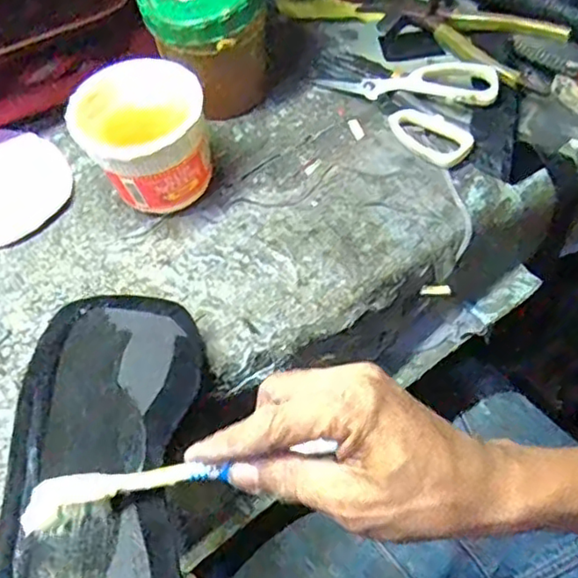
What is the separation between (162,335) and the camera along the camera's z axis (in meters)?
0.411

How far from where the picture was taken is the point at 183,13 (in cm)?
48.0

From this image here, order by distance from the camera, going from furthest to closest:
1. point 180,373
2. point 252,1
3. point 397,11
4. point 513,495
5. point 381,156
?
1. point 397,11
2. point 381,156
3. point 252,1
4. point 180,373
5. point 513,495

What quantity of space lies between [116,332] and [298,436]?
0.165 m

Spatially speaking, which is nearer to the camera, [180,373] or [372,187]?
[180,373]

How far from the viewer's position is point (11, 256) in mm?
493

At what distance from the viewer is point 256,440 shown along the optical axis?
29.4 centimetres

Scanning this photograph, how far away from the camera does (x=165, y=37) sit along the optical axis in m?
0.485

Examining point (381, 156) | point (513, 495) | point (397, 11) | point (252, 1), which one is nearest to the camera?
point (513, 495)

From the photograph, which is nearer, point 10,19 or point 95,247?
point 95,247

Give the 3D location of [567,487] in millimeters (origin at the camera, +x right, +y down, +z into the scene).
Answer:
(132, 94, 287)

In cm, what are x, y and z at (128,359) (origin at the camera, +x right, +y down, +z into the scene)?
(-9.7, 4.3, 38.7)

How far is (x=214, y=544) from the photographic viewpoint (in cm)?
48.5

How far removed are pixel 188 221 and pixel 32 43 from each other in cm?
21.9

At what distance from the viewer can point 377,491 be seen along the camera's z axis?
0.903ft

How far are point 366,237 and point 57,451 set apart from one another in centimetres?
27.5

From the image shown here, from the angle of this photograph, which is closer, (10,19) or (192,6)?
(192,6)

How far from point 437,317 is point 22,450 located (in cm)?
34.9

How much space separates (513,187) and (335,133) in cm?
15.6

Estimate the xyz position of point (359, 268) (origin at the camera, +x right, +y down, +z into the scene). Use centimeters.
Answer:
(5.4, -1.6, 47.4)

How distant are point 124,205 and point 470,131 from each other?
0.288 meters

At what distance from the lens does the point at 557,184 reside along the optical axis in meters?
0.526

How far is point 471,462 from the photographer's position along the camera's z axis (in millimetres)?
284
